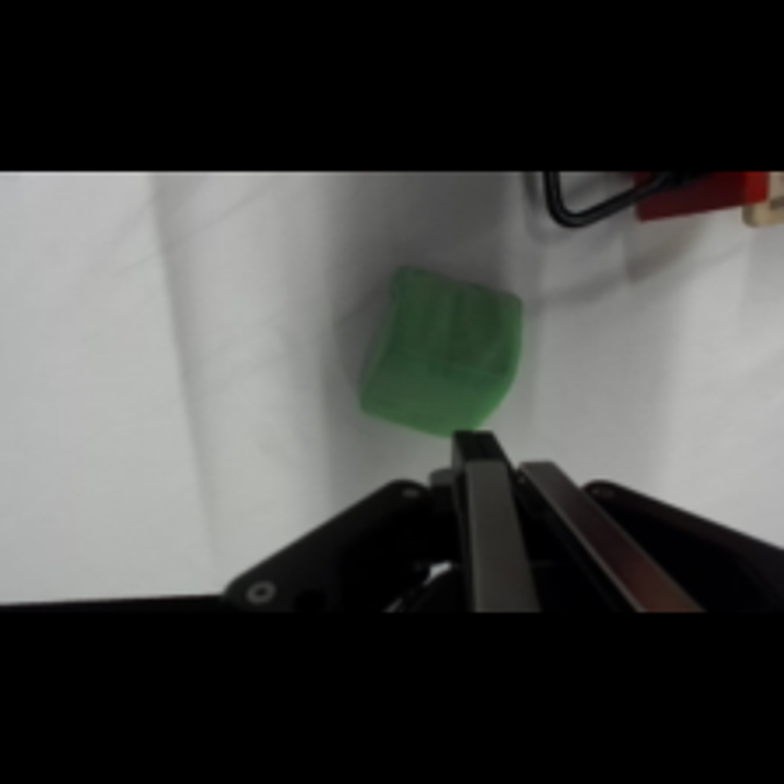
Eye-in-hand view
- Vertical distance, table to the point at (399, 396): 30mm
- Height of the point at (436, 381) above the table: 37mm
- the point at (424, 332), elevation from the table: 30mm
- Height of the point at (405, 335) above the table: 32mm
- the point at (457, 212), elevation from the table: 0mm
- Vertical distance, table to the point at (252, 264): 0mm
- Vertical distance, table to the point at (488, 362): 36mm
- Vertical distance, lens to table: 279mm
